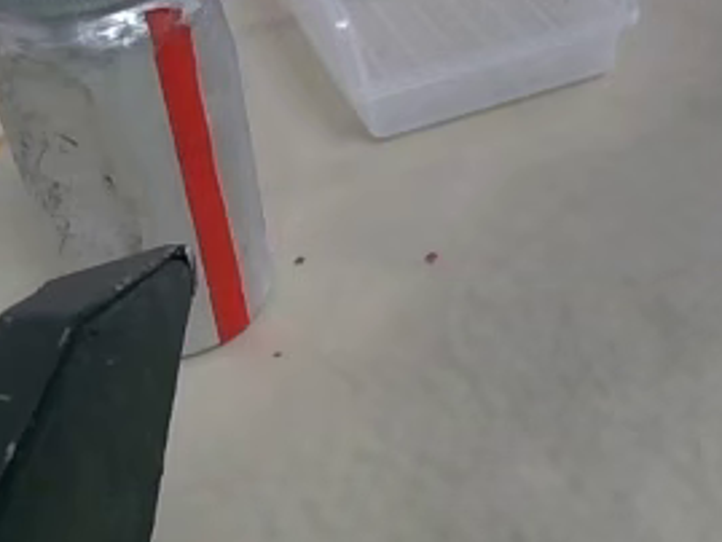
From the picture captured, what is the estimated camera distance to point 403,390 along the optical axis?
258 millimetres

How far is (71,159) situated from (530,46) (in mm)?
156

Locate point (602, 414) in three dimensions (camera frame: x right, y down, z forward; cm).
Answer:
(5.7, 3.4, 24.5)

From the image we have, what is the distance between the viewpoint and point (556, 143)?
12.62 inches

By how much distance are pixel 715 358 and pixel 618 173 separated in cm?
7.5

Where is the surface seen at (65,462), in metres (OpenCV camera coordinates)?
(-0.020, 0.013, 0.073)

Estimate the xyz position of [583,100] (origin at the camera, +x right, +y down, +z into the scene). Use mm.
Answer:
(73, -55, 335)

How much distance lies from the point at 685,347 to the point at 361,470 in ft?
0.280

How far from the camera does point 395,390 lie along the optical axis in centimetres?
25.8

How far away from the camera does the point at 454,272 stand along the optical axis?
28.5 cm

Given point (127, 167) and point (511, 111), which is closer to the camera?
point (127, 167)

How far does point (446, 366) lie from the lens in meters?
0.262

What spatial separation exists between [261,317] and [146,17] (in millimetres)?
92

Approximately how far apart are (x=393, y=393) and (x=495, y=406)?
0.025m

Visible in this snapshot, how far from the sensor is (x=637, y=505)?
227mm

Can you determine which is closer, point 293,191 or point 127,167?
point 127,167

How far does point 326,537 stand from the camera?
0.231 m

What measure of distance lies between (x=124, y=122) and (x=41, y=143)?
0.063 feet

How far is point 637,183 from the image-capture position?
11.92 inches

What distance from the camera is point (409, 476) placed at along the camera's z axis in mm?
240
